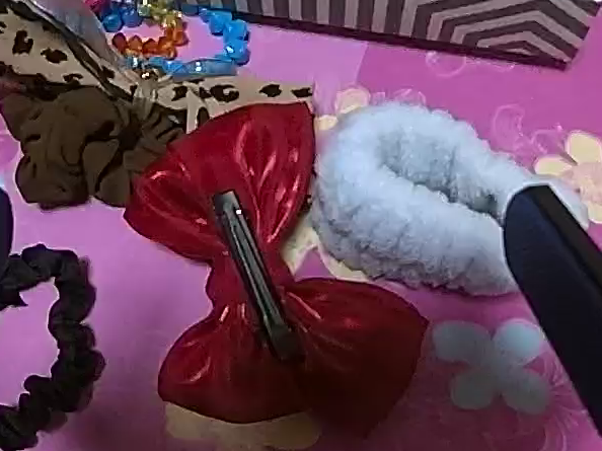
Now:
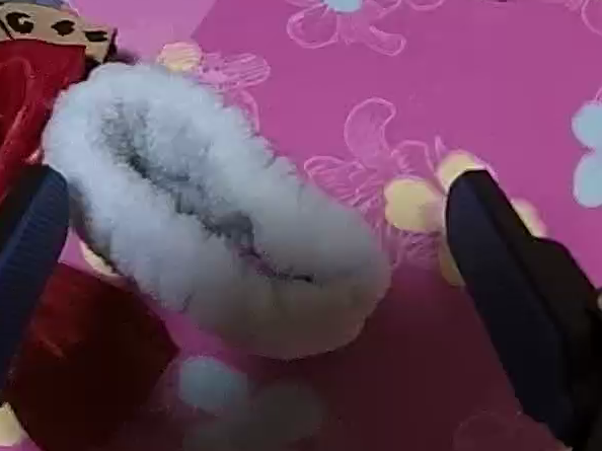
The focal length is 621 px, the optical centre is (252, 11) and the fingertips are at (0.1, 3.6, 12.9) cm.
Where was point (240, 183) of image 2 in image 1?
[484, 171]
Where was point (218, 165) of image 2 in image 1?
[466, 162]
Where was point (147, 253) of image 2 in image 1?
[438, 237]
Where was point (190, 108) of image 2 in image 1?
[434, 127]
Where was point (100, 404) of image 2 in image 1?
[391, 378]
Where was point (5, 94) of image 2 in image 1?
[255, 151]
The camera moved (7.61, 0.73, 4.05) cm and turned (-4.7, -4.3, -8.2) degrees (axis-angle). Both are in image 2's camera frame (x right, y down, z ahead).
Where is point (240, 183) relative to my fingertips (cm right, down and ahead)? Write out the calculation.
Same point in image 1: (484, 171)
Lens distortion: too large to triangulate
Depth by eye ≈ 12.6 cm
Right of the camera = (x - centre x) · depth / focal length = (240 - 252) · 12.6 / 621 = -0.2 cm
Down from the camera = (y - centre y) · depth / focal length = (183 - 11) · 12.6 / 621 = 3.5 cm
From the fingertips = (right, down, depth) - fingertips = (-0.2, 3.5, 12.6) - (0.1, 3.6, 12.9) = (-0.3, -0.1, -0.3) cm
Between the fingers? yes
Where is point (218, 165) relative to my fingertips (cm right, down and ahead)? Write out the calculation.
Same point in image 1: (466, 162)
Lens distortion: large, but it has little effect on this depth
Without the rotation = (466, 162) rotated by (4.7, 4.3, 8.2) degrees = (494, 145)
Parallax in x = 494 - 218 = 276 px
Pixels from centre = 494 - 252 = 242 px
Depth = (focal length · move right - pixels from centre · move ahead) / parallax = (621 · 7.61 - 242 · 4.05) / 276 = (4725.81 - 980.1) / 276 = 3745.71 / 276 = 13.6 cm
Right of the camera = (x - centre x) · depth / focal length = (218 - 252) · 13.6 / 621 = -0.7 cm
Down from the camera = (y - centre y) · depth / focal length = (165 - 11) · 13.6 / 621 = 3.4 cm
From the fingertips = (right, down, depth) - fingertips = (-0.7, 3.4, 13.6) - (0.1, 3.6, 12.9) = (-0.8, -0.2, 0.7) cm
Between the fingers? maybe
